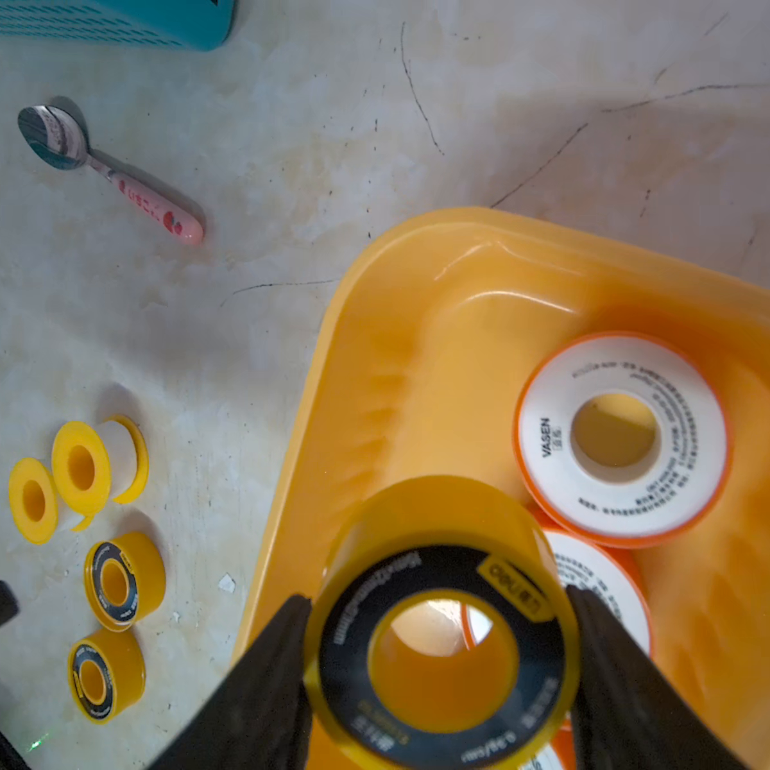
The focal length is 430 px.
Question: How far is the small yellow black-faced spool seen at (442, 538) from the end of the gripper fingers? No need to be exact.
Answer: 3 centimeters

